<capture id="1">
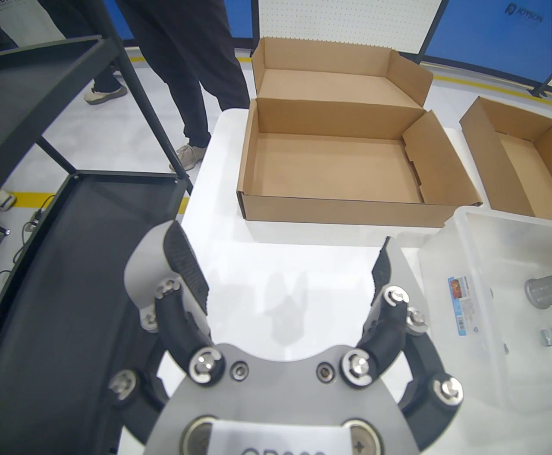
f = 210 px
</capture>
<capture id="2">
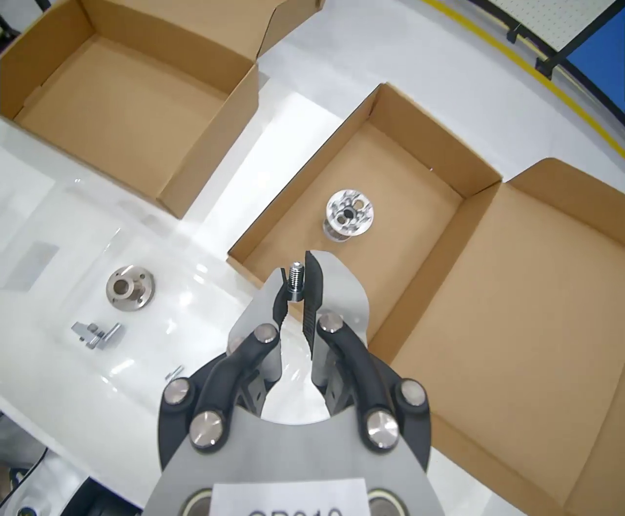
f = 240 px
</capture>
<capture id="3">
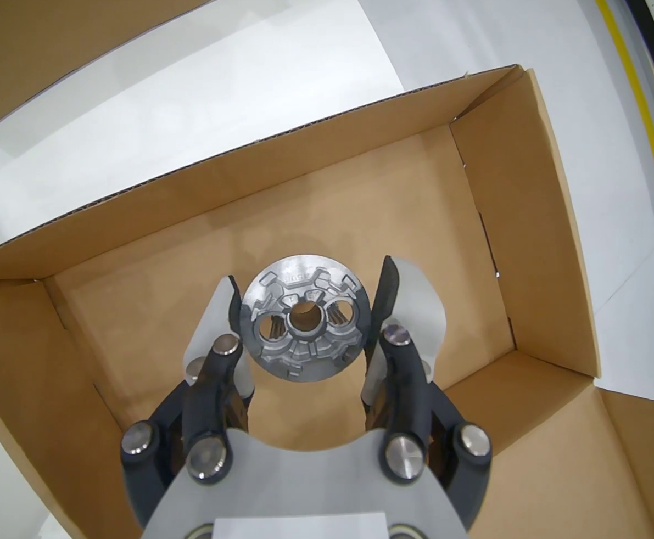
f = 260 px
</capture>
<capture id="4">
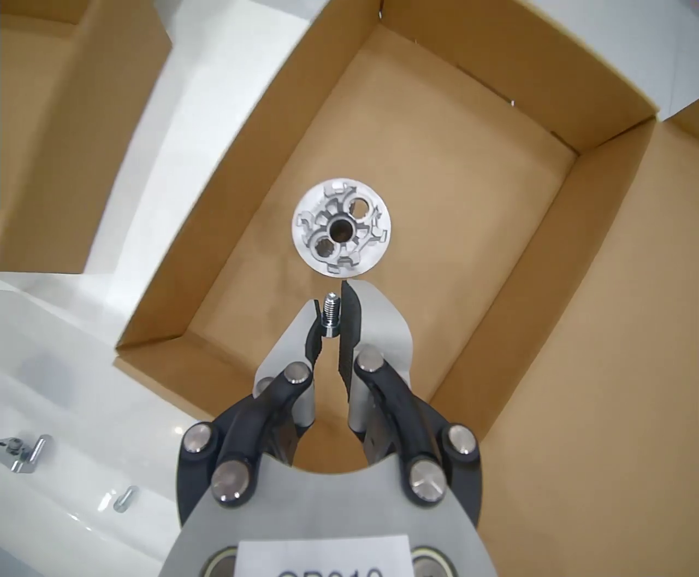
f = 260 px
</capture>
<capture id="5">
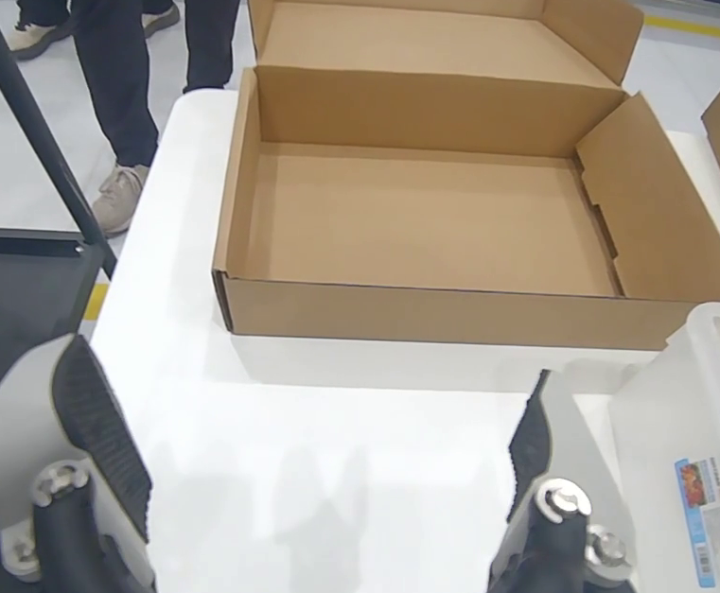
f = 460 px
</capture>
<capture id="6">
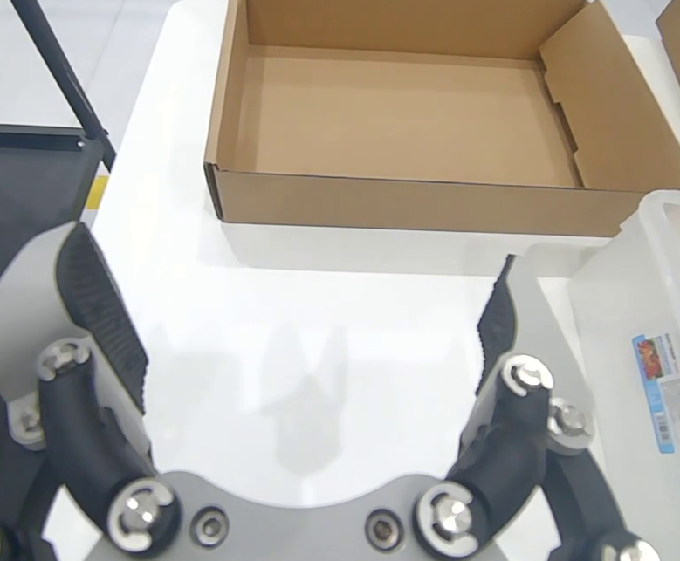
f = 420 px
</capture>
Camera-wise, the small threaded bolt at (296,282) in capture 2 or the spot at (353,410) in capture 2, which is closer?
the spot at (353,410) in capture 2

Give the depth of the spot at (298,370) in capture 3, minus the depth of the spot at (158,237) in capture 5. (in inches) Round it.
-9 in

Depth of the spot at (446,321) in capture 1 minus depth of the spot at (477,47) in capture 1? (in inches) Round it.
-54 in

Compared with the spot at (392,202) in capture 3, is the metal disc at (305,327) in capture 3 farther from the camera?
nope

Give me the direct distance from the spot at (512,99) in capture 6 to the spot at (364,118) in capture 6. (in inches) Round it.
6 in

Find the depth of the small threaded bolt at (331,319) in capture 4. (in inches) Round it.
5 in

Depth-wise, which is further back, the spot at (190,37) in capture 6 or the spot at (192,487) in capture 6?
the spot at (190,37) in capture 6

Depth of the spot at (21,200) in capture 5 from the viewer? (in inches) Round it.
41 in

